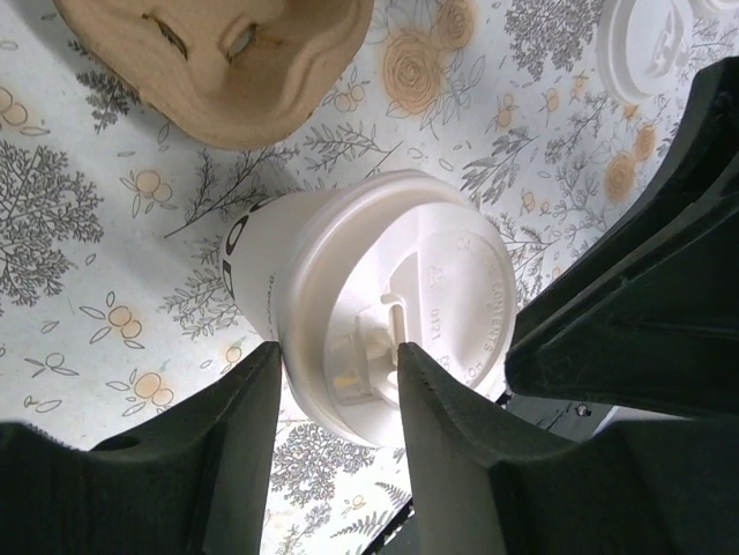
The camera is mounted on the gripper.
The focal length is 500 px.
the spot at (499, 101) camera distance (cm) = 31.7
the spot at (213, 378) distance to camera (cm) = 24.8
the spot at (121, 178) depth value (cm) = 20.6
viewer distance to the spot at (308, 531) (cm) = 30.3
